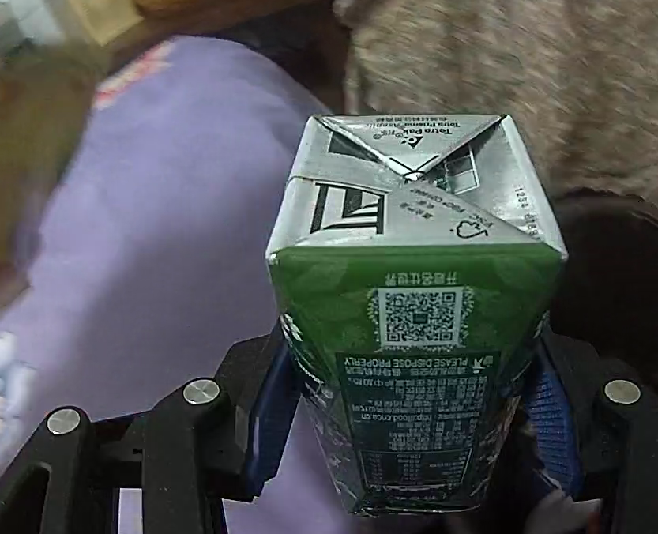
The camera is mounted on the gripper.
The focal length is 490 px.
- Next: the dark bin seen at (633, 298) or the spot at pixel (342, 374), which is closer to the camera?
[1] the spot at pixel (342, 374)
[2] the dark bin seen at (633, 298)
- 1
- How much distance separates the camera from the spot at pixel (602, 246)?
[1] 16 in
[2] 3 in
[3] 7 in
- 1
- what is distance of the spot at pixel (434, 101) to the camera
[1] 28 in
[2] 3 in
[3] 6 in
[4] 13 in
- 1
